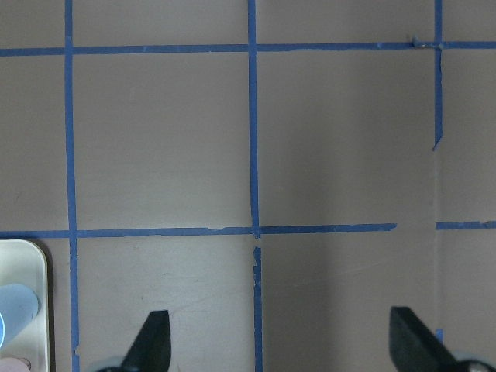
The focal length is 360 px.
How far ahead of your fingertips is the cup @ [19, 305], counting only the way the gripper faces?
Approximately 25.3cm.
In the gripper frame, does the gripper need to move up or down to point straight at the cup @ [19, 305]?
Down.
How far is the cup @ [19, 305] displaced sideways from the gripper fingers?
28.9cm to the left.
